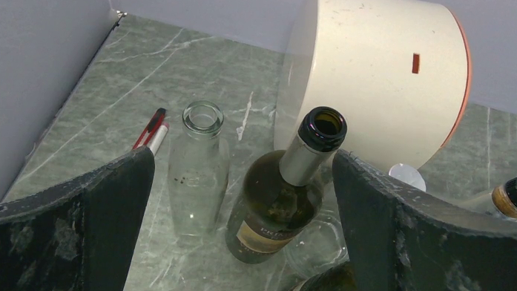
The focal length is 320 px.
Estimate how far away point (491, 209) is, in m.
0.27
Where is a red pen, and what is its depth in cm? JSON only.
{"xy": [152, 127], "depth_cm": 49.5}
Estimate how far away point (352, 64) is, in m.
0.33
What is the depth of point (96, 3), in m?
0.58
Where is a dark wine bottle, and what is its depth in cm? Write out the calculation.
Pixel: (278, 201)
Edge pixels: (259, 158), (315, 213)
Apparent span = sqrt((315 - 259)^2 + (213 - 158)^2) = 78 px
Real span ≈ 6.9 cm
Distance from the camera = focal length * real span / apparent span = 320 * 6.9 / 78 = 28.3 cm
